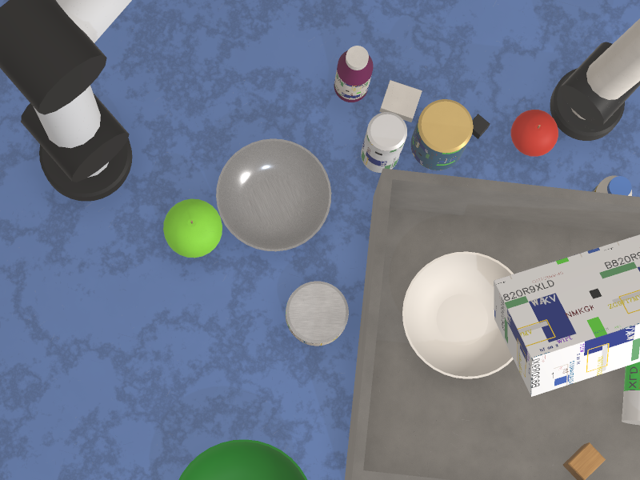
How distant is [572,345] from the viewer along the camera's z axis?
6.679 ft

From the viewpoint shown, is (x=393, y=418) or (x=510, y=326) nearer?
(x=510, y=326)

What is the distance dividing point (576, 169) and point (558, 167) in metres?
0.026

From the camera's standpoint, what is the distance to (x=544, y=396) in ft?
7.366

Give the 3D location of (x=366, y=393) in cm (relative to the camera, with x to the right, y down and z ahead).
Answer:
(5.8, 19.2, 206.8)

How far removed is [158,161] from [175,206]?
9.6 cm

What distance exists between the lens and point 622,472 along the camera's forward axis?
2230 millimetres

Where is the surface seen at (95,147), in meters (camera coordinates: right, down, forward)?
(-0.282, -0.116, 2.074)

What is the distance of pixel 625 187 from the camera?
219.3 cm

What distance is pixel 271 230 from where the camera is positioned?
227.1 cm

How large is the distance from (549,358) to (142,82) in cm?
69.9

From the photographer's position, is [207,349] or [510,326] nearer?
[510,326]

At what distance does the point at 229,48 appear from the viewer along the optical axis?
2323 millimetres

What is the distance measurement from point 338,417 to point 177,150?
43.2 centimetres

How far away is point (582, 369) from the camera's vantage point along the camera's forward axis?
82.07 inches

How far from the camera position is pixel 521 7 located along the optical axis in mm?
2352
